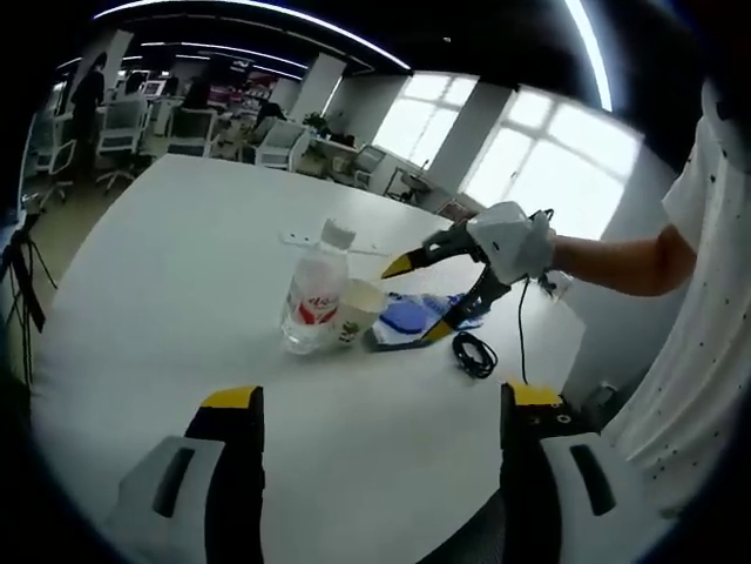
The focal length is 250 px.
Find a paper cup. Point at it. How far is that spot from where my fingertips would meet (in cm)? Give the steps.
Where the fingertips would meet: at (377, 374), depth: about 12.4 cm
Paper cup: at (364, 302), depth: about 31.4 cm
Ahead = object depth - fingertip depth = 31.4 - 12.4 = 19.0 cm
Right of the fingertips: about -2.0 cm
Down from the fingertips: about -2.1 cm
Distance = sqrt(ahead^2 + right^2 + down^2) = sqrt(19.0^2 + (-2.0)^2 + (-2.1)^2) = 19.2 cm
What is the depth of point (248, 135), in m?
1.95
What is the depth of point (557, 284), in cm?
141.1
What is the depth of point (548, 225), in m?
0.18
